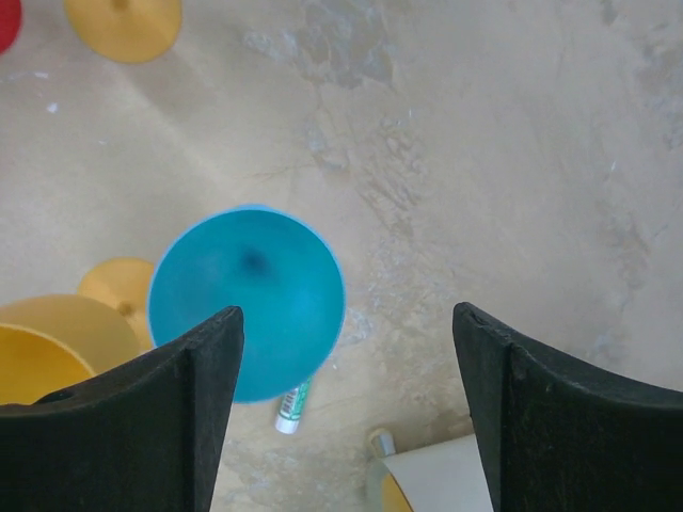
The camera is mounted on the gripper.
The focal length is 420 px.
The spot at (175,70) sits 0.302 meters from the camera.
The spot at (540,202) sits 0.382 meters from the camera.
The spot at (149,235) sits 0.317 meters from the camera.
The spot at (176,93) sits 0.304 meters from the camera.
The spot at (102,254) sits 0.312 meters from the camera.
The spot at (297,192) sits 0.335 meters from the camera.
